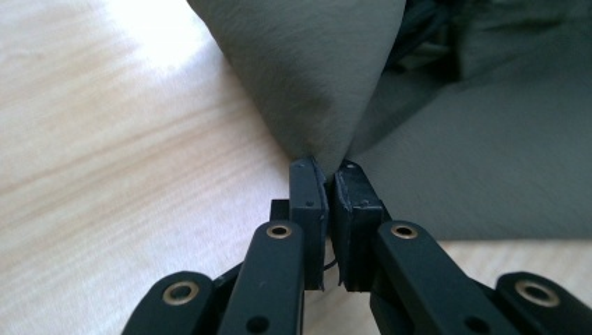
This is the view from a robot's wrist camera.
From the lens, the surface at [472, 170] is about 112 millimeters away.
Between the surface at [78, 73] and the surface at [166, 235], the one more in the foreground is the surface at [166, 235].
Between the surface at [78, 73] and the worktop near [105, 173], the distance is 56 millimeters.
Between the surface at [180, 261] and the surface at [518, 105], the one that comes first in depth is the surface at [180, 261].
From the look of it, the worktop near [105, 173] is 118 millimeters from the camera.
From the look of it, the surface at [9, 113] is 126 millimeters from the camera.
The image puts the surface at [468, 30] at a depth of 138 millimeters.
